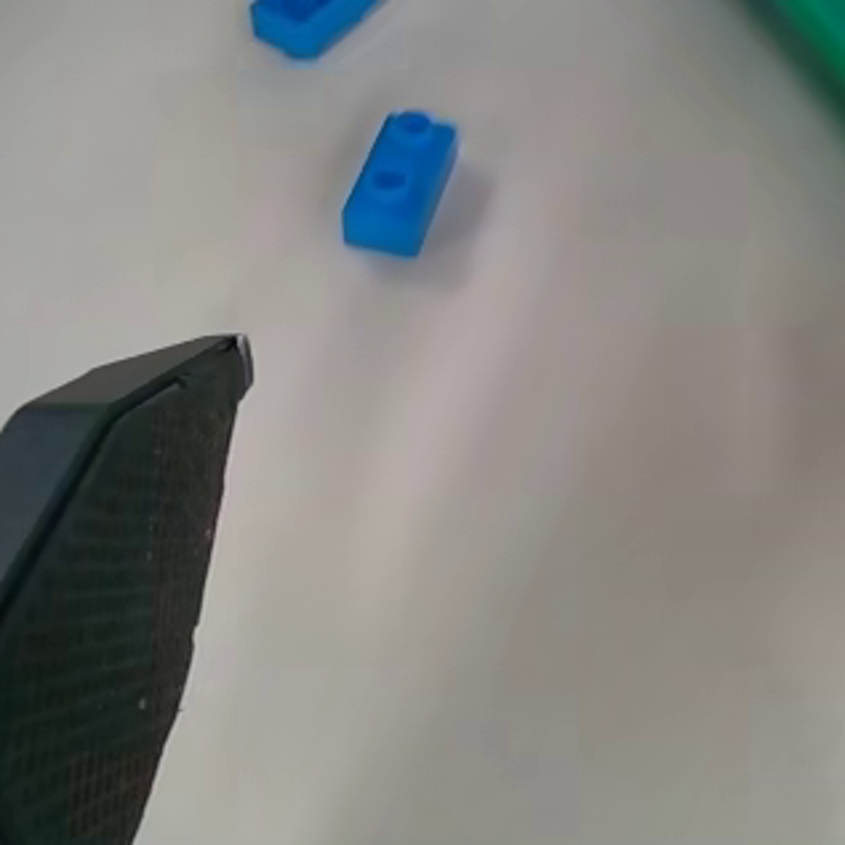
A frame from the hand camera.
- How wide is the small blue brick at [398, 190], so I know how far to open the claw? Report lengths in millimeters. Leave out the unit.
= 16
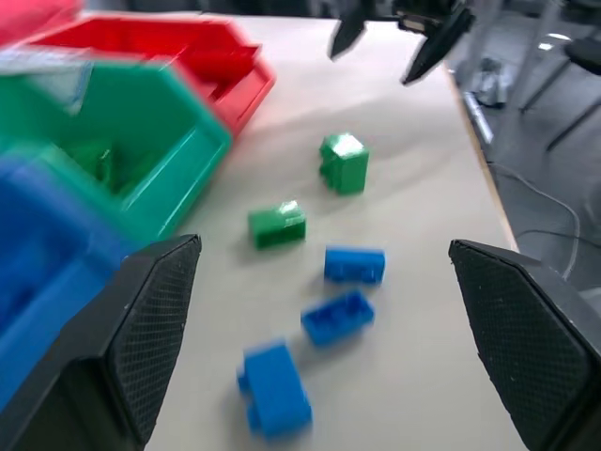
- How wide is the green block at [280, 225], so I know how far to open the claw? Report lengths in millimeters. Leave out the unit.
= 23
